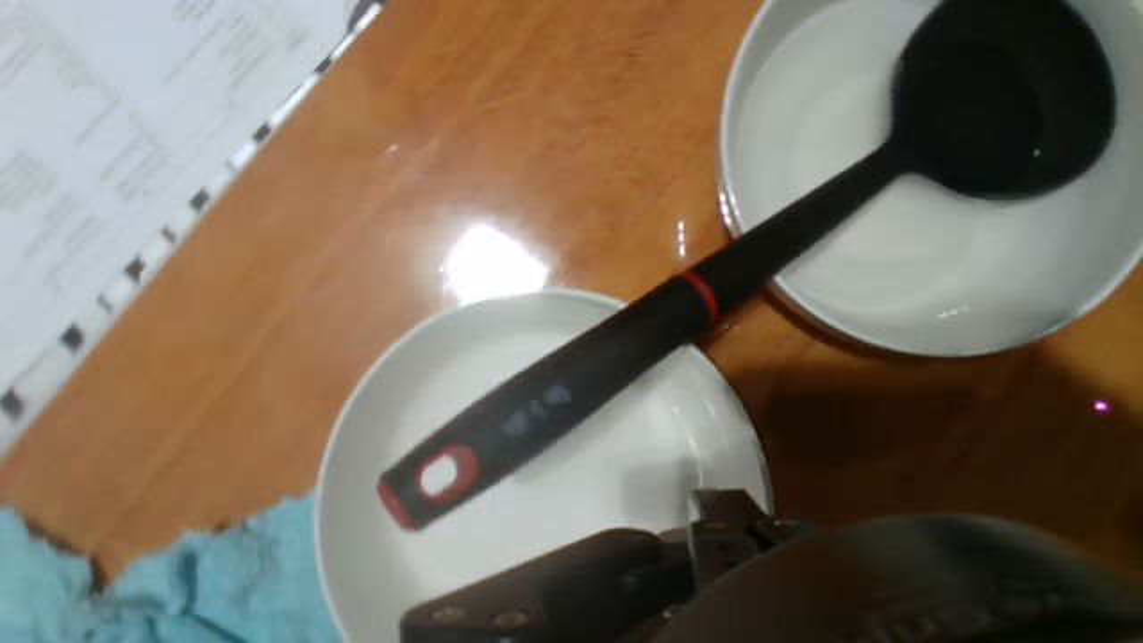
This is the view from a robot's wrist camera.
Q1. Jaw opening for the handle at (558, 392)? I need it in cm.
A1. ~2.2 centimetres

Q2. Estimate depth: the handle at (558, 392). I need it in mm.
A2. ~257 millimetres

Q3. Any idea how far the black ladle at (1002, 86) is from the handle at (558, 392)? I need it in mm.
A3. ~261 millimetres

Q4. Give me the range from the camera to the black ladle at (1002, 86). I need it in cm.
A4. ~36.7 centimetres

